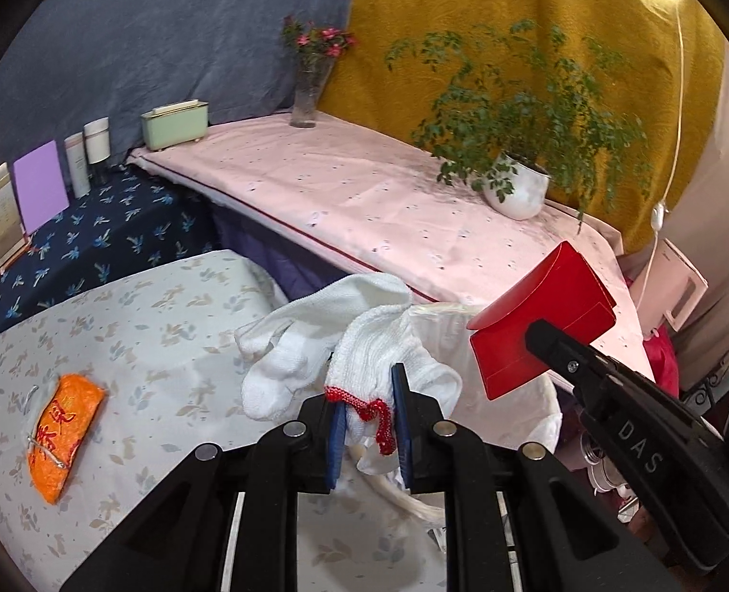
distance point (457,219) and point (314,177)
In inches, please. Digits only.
12.1
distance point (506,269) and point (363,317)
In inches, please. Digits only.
16.7
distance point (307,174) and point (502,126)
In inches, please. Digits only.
18.0
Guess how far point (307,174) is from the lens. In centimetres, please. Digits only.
57.9
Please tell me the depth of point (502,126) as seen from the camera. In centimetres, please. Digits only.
53.8
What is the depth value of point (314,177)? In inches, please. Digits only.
22.8
